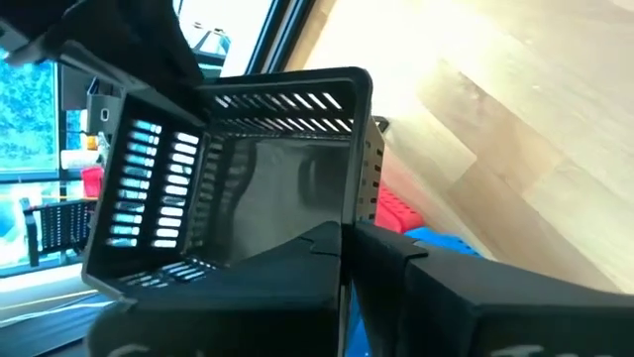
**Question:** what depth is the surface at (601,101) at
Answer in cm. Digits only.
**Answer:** 24.3

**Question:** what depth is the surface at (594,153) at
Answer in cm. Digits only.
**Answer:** 24.9

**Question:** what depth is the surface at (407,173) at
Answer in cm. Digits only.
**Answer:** 36.8

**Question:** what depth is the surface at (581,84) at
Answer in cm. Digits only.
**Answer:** 25.0

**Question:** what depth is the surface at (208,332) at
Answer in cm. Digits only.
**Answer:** 3.5

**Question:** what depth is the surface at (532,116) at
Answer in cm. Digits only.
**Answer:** 27.8

